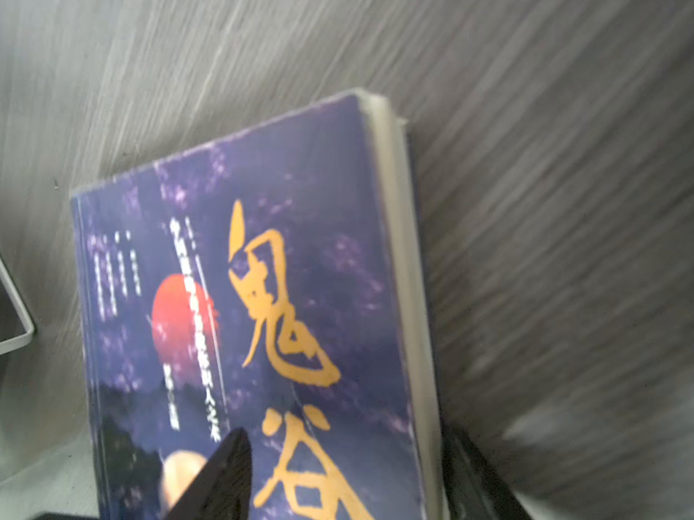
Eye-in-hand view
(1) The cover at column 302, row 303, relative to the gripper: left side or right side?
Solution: left
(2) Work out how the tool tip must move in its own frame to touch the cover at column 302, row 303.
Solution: 12 mm to the left, 37 mm up, 7 mm forward
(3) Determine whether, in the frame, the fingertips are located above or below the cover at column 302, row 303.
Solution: below
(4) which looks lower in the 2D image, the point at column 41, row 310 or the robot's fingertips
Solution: the robot's fingertips
